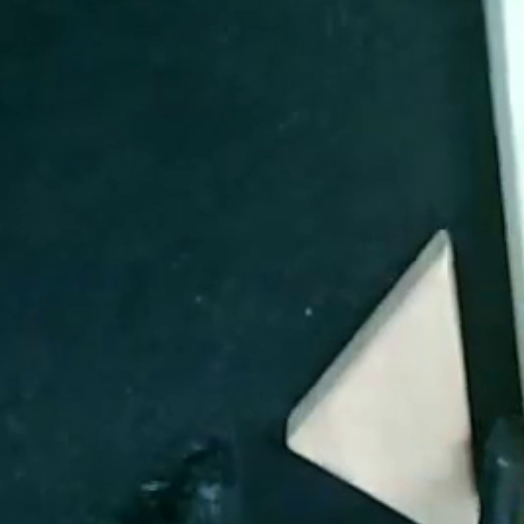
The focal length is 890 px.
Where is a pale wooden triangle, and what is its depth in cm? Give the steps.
Location: (381, 422)
Opposite edges: (294, 410), (466, 393)
Span in the image = √((466 − 294)² + (410 − 393)²) = 173 px
Actual span ≈ 2.4 cm
Distance = focal length × actual span ÷ span in the image = 890 × 2.4 ÷ 173 = 12.3 cm
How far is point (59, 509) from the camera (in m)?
0.13
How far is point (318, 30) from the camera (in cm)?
10.4
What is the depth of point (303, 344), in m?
0.12
